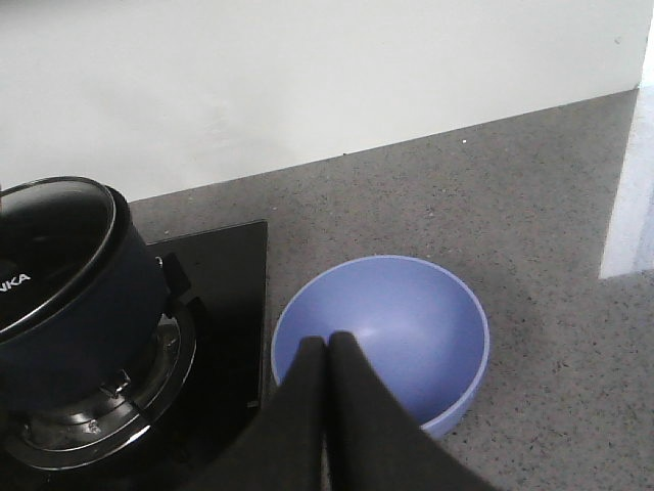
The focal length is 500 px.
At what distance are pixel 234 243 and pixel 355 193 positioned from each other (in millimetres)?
149

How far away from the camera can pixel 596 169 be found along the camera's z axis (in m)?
0.526

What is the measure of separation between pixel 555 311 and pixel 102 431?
0.378 meters

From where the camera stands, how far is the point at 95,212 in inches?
15.07

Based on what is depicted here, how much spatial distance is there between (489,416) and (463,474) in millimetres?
327

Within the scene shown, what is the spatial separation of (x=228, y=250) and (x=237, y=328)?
11.2 centimetres

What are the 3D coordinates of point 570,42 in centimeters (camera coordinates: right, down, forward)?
(27.7, -22.2, 58.3)

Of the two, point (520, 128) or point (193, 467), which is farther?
point (520, 128)

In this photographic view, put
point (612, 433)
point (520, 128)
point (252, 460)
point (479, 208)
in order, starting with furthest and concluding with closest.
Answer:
point (520, 128), point (479, 208), point (612, 433), point (252, 460)

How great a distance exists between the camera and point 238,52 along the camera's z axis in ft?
1.805

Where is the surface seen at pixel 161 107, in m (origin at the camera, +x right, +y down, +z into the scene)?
(-0.195, -0.146, 0.581)

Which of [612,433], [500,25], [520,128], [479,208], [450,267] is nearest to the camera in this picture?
[612,433]

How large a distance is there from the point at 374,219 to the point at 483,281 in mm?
142

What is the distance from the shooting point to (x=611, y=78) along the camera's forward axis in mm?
618

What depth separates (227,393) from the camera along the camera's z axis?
415 millimetres

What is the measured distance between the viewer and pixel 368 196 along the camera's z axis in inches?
22.44

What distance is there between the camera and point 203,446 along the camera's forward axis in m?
0.385

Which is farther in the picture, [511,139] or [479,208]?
[511,139]

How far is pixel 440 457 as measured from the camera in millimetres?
68

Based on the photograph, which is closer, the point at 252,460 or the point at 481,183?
the point at 252,460

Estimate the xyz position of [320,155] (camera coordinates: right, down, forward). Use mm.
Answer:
(-14, -102, 648)

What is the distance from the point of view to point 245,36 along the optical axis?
0.540m

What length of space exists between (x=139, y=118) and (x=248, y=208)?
16.3 centimetres
